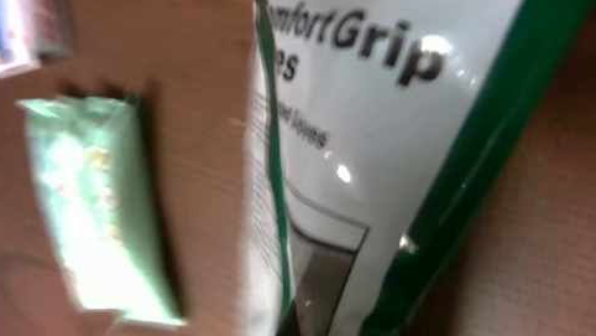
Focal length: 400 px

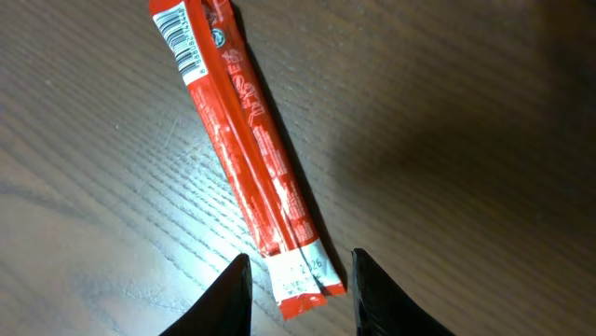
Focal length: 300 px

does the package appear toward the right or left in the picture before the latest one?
Left
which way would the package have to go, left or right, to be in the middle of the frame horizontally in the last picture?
Right
